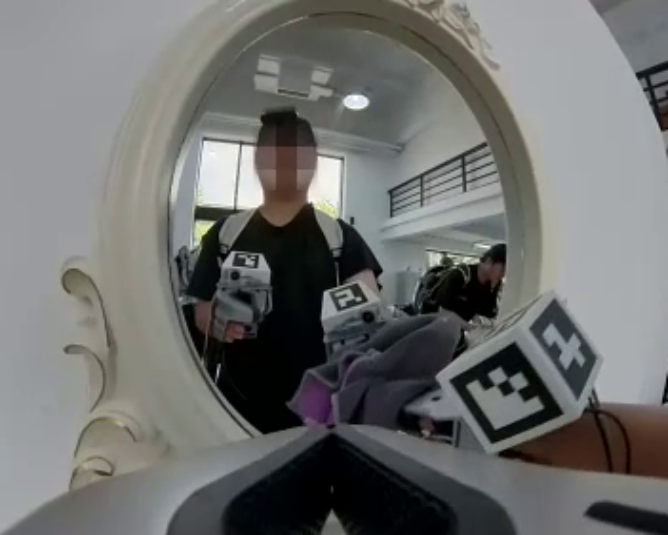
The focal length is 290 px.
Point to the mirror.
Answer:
(351, 189)

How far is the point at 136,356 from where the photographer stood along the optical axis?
0.645 ft

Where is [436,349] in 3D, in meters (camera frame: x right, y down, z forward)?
(0.108, 0.085, 0.283)

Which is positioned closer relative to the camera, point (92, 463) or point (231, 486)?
point (231, 486)

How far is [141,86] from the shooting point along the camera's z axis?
20.1 centimetres

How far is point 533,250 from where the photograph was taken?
366 mm

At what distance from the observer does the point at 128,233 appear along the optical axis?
7.74 inches

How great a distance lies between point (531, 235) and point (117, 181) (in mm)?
489

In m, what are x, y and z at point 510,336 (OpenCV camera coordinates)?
(0.098, 0.037, 0.142)

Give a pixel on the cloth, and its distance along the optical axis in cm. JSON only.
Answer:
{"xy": [379, 368], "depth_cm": 26.5}

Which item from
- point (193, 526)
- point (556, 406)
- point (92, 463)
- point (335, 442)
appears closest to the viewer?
point (193, 526)

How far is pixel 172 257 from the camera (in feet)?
0.780

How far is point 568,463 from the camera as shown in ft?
0.510

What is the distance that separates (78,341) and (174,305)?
86mm

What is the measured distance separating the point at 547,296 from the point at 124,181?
32.0 cm

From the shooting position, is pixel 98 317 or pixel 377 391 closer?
pixel 98 317

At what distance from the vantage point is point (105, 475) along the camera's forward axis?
0.180 m

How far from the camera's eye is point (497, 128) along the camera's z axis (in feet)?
1.247

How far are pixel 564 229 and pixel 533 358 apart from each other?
0.363 metres
